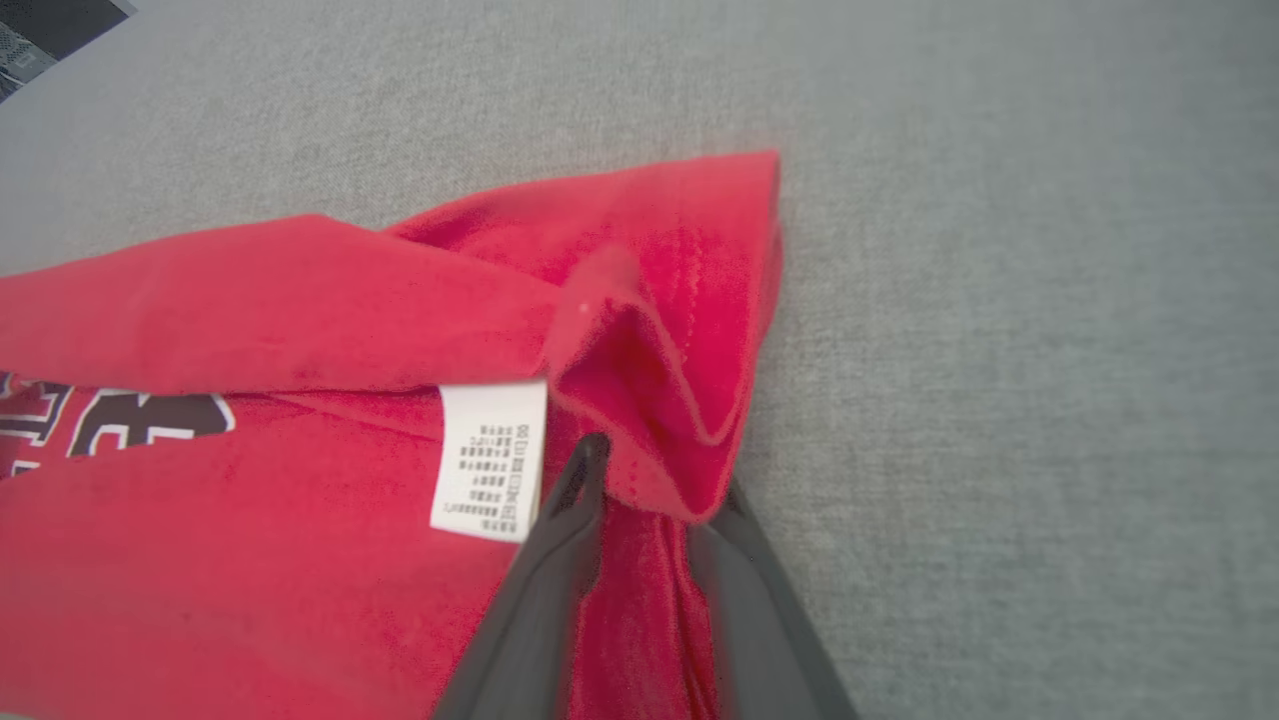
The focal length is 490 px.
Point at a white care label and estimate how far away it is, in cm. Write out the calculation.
Position in the image: (490, 461)
Edges: (483, 537), (494, 385)
Apparent size = sqrt((494 - 483)^2 + (537 - 385)^2) = 152 px
Real size: about 3.0 cm
Depth = focal length * real size / apparent size = 490 * 3.0 / 152 = 9.7 cm
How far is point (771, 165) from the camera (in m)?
0.093
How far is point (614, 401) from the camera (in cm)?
8.8
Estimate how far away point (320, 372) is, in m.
0.109
